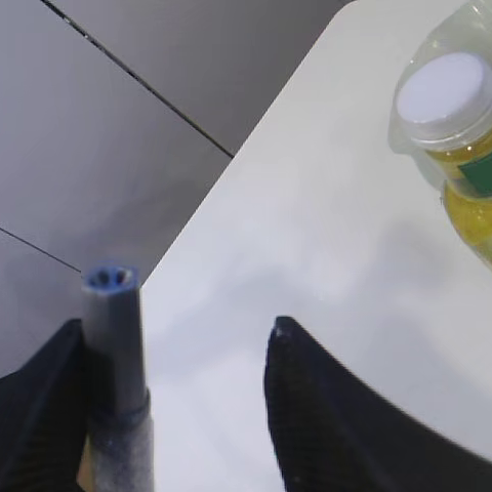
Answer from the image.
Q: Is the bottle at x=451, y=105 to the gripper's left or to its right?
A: right
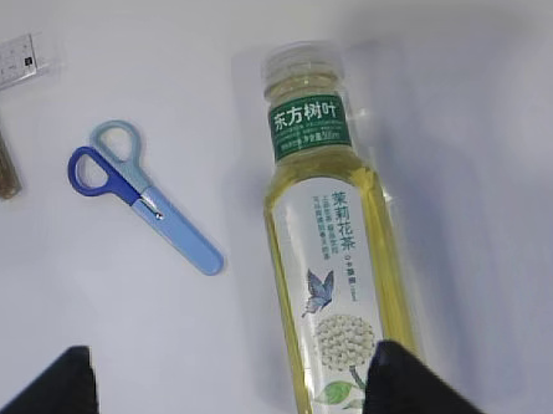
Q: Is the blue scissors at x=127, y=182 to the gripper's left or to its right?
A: left
